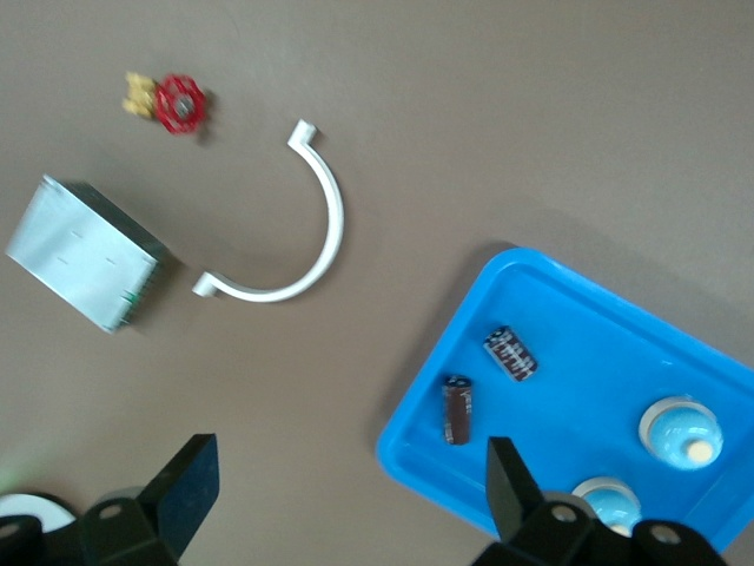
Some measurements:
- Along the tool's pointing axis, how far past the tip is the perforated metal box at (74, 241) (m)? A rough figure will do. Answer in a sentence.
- The axial distance from the jaws to the perforated metal box at (74, 241) is 0.28 m.
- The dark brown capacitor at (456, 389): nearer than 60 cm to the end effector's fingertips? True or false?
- true
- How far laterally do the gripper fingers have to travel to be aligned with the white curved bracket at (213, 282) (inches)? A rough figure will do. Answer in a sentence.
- The left/right gap between the gripper fingers and the white curved bracket at (213, 282) measures 6 in left.
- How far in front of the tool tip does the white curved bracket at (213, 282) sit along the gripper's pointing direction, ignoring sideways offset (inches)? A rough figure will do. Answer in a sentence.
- Along the gripper's pointing direction, the white curved bracket at (213, 282) lies ahead of the fingertips by 11 in.
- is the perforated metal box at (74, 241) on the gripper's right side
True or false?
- false
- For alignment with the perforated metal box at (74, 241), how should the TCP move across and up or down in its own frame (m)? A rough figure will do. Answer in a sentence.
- In the end effector's frame, pointing the fingers straight at the perforated metal box at (74, 241) calls for a shift of 0.29 m left and 0.08 m up.
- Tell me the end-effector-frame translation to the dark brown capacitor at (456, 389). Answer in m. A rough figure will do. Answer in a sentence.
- Using the gripper's own axes, the move from the fingertips to the dark brown capacitor at (456, 389) is 0.08 m right, 0.06 m down and 0.26 m forward.
